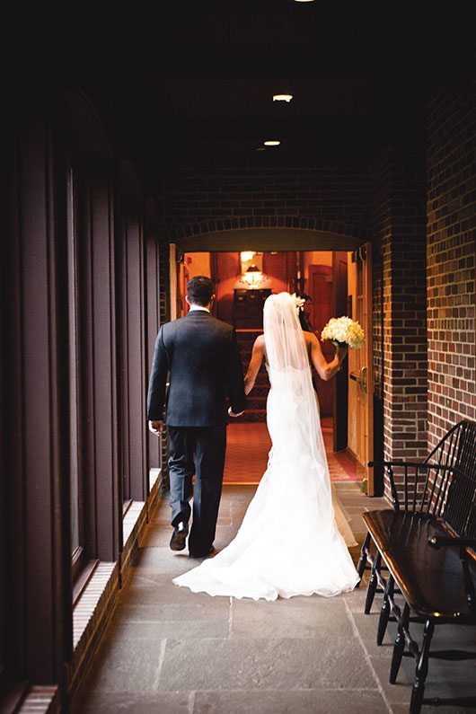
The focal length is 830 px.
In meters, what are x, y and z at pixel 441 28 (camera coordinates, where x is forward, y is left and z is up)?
(4.45, -1.09, 1.77)

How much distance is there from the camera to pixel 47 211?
2.93 meters

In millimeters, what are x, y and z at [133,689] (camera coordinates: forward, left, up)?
(3457, 437, -1388)

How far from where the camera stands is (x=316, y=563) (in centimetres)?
496

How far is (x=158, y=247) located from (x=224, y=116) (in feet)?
5.79

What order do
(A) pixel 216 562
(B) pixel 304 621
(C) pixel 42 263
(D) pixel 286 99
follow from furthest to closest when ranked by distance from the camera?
(D) pixel 286 99 > (A) pixel 216 562 > (B) pixel 304 621 > (C) pixel 42 263

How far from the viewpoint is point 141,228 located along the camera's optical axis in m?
6.45

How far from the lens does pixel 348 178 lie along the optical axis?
26.6ft

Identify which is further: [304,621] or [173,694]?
[304,621]

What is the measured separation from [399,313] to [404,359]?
1.33 feet

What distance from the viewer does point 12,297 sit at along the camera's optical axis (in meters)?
2.91

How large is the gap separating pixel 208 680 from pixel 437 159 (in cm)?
363

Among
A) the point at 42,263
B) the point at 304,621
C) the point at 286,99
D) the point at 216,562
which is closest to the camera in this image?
the point at 42,263

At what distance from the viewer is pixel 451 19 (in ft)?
14.2

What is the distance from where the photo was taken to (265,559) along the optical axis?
496 cm

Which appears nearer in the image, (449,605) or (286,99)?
(449,605)

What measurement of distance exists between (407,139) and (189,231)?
2260 millimetres

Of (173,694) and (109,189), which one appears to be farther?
(109,189)

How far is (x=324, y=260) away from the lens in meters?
14.4

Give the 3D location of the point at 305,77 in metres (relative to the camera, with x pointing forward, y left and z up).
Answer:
(5.32, -0.44, 1.80)

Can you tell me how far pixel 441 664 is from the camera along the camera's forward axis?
3.73 m

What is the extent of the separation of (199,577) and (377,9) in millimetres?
3333

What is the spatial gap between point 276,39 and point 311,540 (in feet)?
9.72
